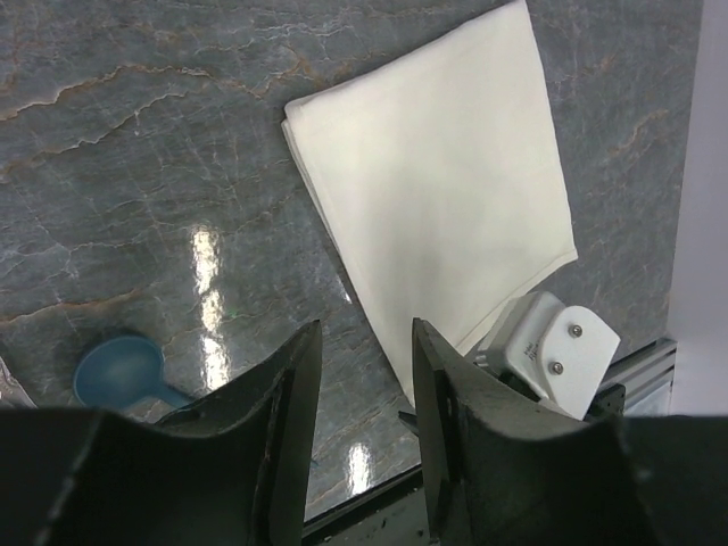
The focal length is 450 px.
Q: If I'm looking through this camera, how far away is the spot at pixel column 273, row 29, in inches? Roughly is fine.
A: Around 10 inches.
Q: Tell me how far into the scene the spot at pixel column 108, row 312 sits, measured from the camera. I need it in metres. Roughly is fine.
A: Maybe 0.22 metres.
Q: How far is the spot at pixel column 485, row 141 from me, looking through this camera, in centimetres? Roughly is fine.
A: The spot at pixel column 485, row 141 sits about 37 centimetres away.
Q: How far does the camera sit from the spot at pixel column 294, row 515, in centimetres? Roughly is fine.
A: About 10 centimetres.
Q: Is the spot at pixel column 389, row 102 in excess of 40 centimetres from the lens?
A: No
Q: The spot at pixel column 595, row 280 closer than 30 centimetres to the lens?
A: No
